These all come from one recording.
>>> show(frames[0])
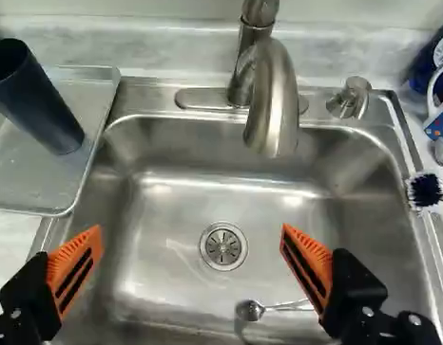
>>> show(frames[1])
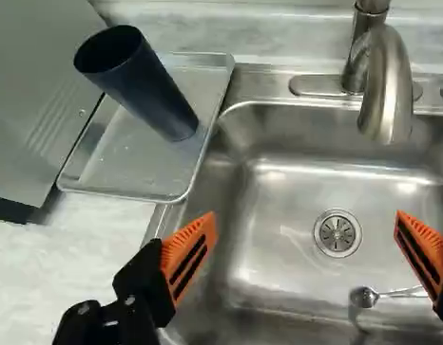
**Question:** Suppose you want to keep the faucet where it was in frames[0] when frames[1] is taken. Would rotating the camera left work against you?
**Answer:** yes

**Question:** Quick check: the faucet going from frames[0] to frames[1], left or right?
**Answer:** right

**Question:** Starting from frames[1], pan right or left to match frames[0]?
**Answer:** right

